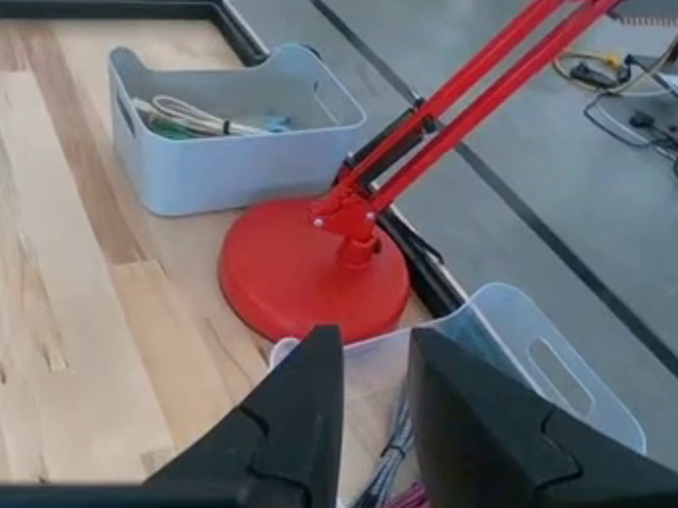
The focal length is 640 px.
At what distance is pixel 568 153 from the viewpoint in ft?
9.456

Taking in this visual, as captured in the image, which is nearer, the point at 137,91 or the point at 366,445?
the point at 366,445

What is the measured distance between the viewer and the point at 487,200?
7.980ft

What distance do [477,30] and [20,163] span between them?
137.38 inches

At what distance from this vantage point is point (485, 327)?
0.459 meters

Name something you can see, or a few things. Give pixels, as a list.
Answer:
- clear bin (590, 402)

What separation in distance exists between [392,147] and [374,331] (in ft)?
0.432

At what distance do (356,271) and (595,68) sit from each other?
3.537 metres

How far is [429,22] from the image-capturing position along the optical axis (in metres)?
3.552

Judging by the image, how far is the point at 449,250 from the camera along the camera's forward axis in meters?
2.168

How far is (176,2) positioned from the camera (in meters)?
0.765

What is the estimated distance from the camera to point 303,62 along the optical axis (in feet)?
2.024

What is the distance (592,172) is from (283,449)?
9.751ft

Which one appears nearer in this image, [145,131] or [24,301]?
[24,301]

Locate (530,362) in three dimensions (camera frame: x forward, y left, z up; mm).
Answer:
(445, -129, -73)

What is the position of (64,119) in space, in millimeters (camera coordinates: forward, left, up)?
(572, 248, 121)

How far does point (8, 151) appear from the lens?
0.524m

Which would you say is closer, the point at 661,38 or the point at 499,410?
the point at 499,410
